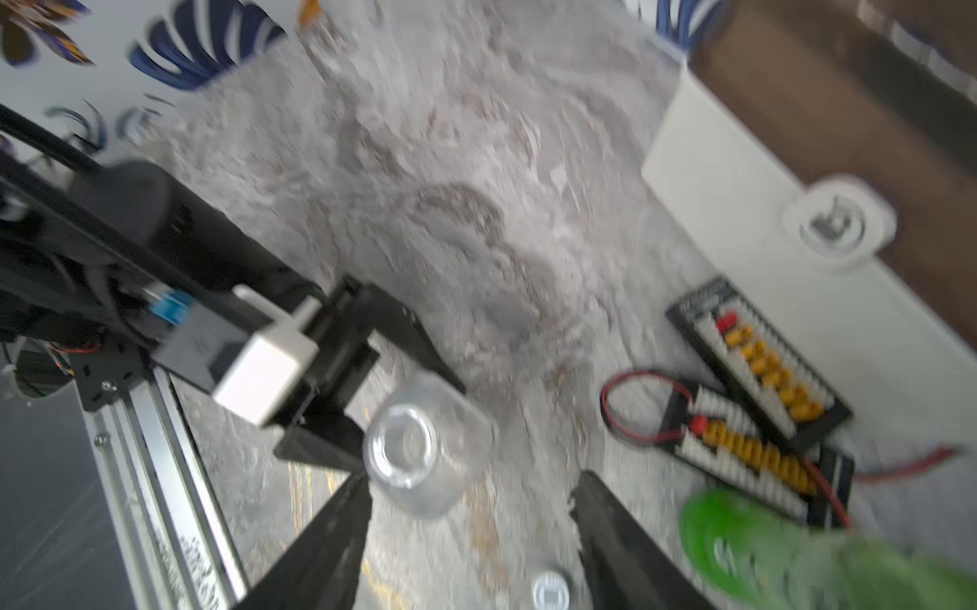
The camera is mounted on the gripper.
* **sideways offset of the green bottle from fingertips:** 165mm to the right
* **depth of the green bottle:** 184mm
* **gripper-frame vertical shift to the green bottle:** 114mm down
